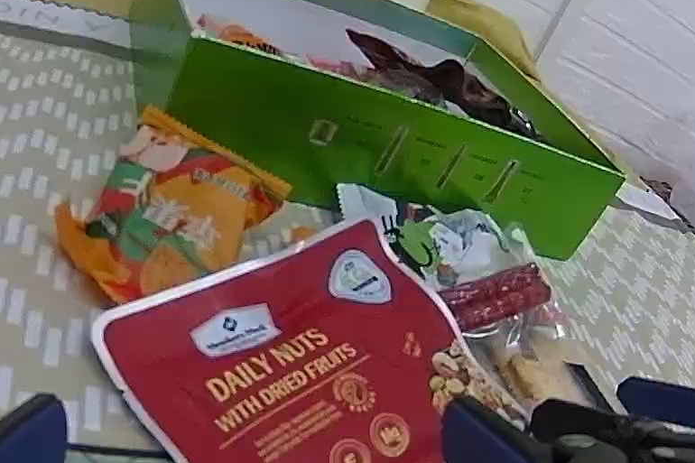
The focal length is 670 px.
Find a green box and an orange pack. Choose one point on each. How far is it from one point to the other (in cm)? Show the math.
Green box: pixel (317, 127), depth ≈ 30.5 cm
Orange pack: pixel (171, 217), depth ≈ 25.3 cm
Gap across the image ≈ 7.3 cm
Depth gap = 30.5 − 25.3 = 5.2 cm
Total distance = √(gap across the image² + depth gap²) = √(7.3² + 5.2²) = 9.0 cm
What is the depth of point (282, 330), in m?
0.23
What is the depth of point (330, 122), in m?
0.30
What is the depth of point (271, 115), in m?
0.30
